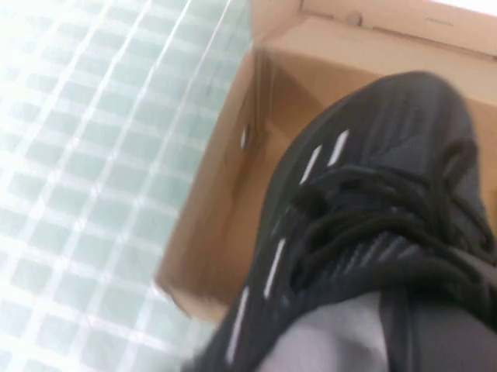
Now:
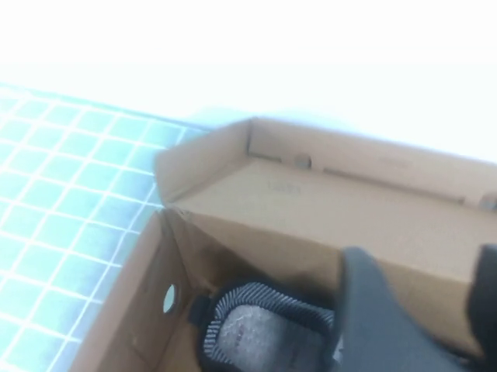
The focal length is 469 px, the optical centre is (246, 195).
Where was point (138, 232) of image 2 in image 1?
[199, 90]
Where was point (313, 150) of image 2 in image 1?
[364, 11]
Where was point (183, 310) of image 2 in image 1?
[255, 151]
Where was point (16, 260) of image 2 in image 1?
[90, 112]
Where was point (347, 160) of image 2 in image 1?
[396, 22]
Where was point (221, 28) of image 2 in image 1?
out of view
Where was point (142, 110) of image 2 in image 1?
out of view
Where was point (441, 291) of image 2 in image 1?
[492, 119]
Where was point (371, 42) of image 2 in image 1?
out of view
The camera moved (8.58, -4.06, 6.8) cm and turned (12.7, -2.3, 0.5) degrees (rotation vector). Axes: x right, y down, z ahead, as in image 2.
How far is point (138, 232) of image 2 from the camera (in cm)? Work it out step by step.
Match in image 1: (199, 90)
Lens distortion: small
Corrected for the turn = (199, 90) rotated by (-12.7, 2.3, -0.5) degrees = (218, 196)
Disparity in x = 218 - 138 = 80 px
Pixels from centre = 218 - 246 = -28 px
Depth = (focal length * move right - pixels from centre * move ahead) / disparity = (469 * 8.58 - (-28) * 6.8) / 80 = (4024.02 - (-190.4)) / 80 = 4214.42 / 80 = 52.7 cm
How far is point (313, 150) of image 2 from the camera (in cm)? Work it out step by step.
Match in image 1: (364, 11)
Lens distortion: small
Corrected for the turn = (364, 11) rotated by (-12.7, 2.3, -0.5) degrees = (376, 121)
Disparity in x = 376 - 313 = 63 px
Pixels from centre = 376 - 246 = 130 px
Depth = (focal length * move right - pixels from centre * move ahead) / disparity = (469 * 8.58 - 130 * 6.8) / 63 = (4024.02 - 884) / 63 = 3140.02 / 63 = 49.8 cm
